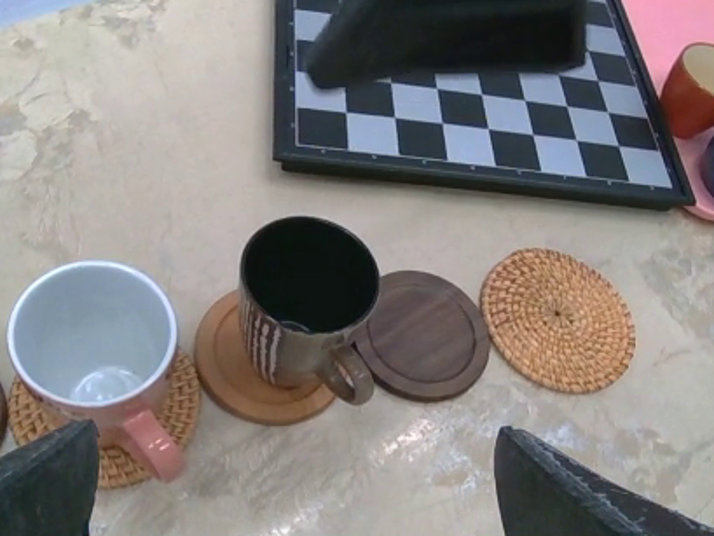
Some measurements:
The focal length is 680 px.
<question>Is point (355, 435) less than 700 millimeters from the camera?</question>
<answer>yes</answer>
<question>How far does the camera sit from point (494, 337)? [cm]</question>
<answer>43.2 centimeters</answer>
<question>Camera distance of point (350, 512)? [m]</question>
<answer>0.354 meters</answer>
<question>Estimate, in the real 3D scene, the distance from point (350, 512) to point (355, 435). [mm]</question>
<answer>44 millimeters</answer>
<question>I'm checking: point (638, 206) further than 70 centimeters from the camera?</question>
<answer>no</answer>
